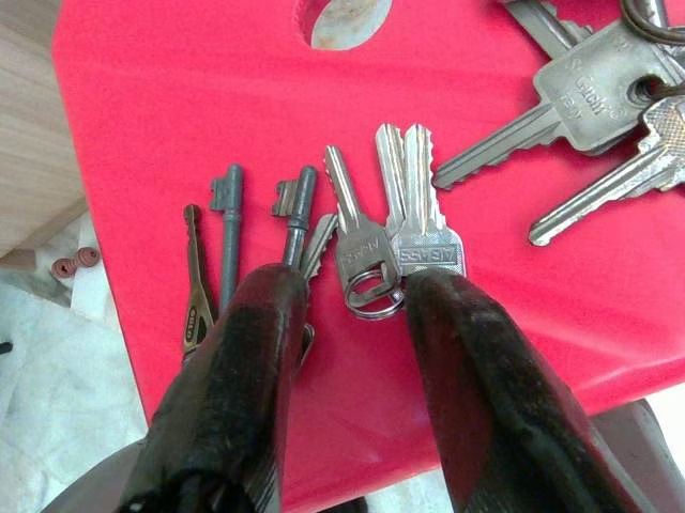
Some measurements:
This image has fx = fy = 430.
Operator: Say the depth of pixel (37,244).
Robot: 90.9 cm
Operator: Estimate depth: pixel (640,306).
Robot: 9.4 cm
Operator: Is distance camera to pixel (483,201) smaller than 24 cm?
Robot: yes
Operator: what is distance of the silver keys at (412,208) to the camera
Robot: 11.5 cm
Operator: Checking: how far is pixel (24,439) from my camera right now?
Robot: 92.4 cm
Operator: Can you tell if pixel (552,119) is more than 20 cm away from the camera?
Robot: no
Operator: What is the distance between the camera and pixel (439,63)?
Robot: 11.7 cm
Operator: the depth at pixel (524,206)?
Robot: 10.5 cm
